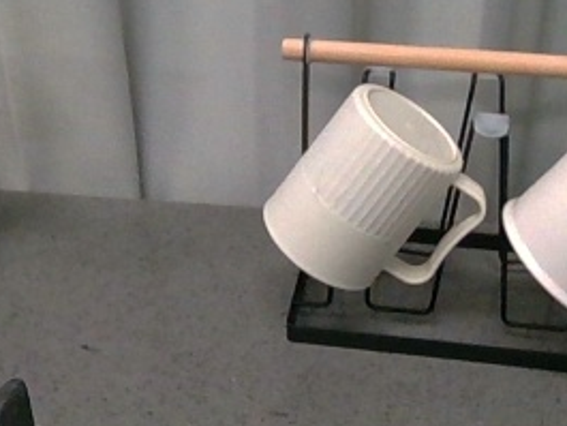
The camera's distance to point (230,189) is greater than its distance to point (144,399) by 0.192 meters.
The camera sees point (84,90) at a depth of 0.657 meters.
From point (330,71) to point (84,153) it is 0.250 meters.
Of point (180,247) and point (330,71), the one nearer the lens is point (330,71).
